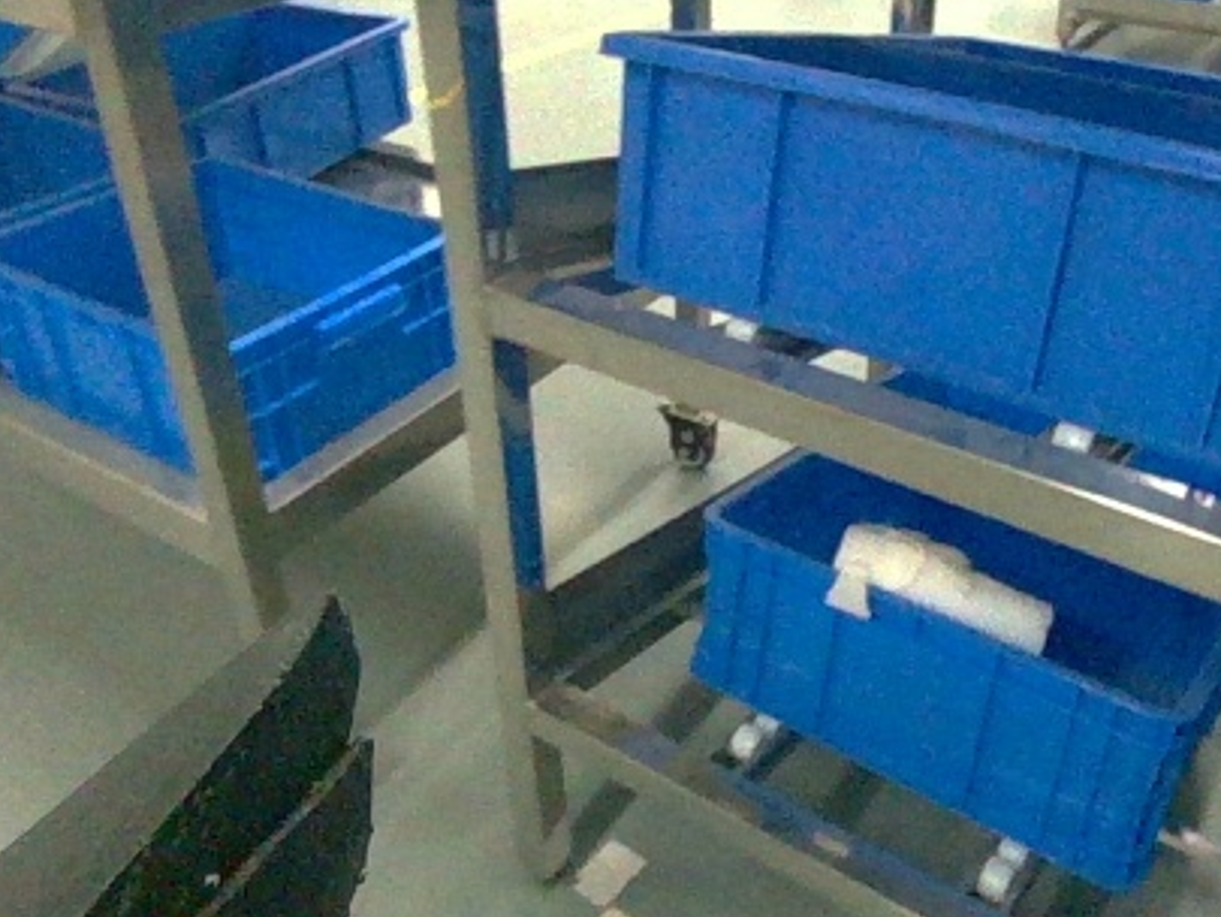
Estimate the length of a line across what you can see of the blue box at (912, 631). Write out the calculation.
Physical size ≈ 41.5 cm
Opposite edges: (710, 539), (1190, 759)
Size in the image = √((1190 - 710)² + (759 - 539)²) = 528 px
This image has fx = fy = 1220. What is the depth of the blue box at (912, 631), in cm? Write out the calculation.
Distance from the camera = focal length × physical size / size in the image = 1220 × 41.5 / 528 = 95.9 cm
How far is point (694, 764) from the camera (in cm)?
101.6
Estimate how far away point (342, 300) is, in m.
1.157
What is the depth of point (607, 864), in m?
1.246
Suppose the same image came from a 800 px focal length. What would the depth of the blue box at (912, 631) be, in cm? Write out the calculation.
Distance from the camera = focal length × physical size / size in the image = 800 × 41.5 / 528 = 62.9 cm
